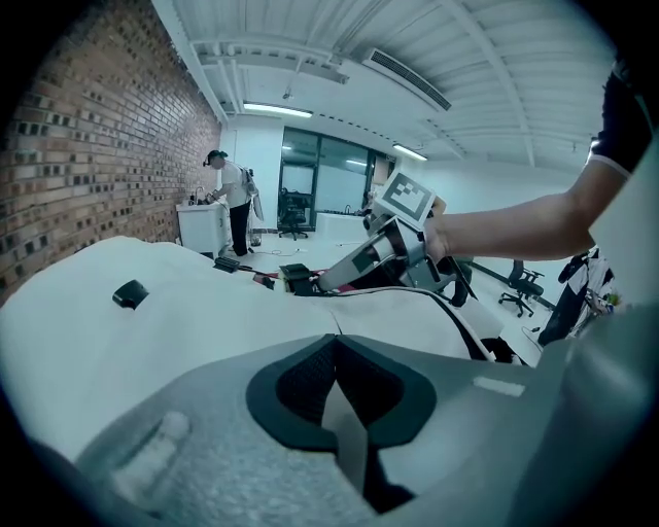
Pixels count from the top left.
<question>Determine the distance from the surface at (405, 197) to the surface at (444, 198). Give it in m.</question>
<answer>4.70 m</answer>
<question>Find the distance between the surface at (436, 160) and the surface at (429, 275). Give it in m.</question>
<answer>5.21 m</answer>
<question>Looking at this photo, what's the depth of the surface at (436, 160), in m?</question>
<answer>3.48 m</answer>
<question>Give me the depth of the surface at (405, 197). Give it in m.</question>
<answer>0.17 m</answer>
